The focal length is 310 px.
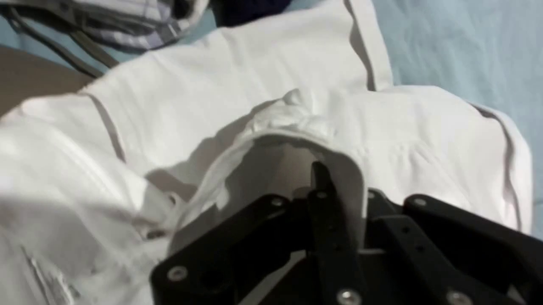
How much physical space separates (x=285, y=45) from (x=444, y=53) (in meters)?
0.249

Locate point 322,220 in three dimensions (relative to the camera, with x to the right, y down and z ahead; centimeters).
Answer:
(1.7, 2.2, 10.4)

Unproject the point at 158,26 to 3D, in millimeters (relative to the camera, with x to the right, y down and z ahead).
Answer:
(-66, -74, 181)

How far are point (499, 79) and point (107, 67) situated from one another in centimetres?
51.6

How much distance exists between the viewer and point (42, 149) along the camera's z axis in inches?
5.33

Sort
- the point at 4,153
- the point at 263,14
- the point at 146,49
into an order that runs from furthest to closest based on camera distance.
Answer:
1. the point at 263,14
2. the point at 146,49
3. the point at 4,153

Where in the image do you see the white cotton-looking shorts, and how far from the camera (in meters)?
[280,76], 0.247 meters

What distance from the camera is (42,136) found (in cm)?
13.6

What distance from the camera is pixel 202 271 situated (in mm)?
87

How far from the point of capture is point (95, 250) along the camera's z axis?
145 mm

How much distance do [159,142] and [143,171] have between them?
20 mm

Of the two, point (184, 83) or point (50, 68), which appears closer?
point (50, 68)

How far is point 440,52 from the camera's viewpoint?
1.264 ft

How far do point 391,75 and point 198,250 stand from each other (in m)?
0.279

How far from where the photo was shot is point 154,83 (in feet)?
0.630

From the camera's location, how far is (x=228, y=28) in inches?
8.95

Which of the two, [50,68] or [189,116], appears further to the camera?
[189,116]

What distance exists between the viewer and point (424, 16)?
370 mm
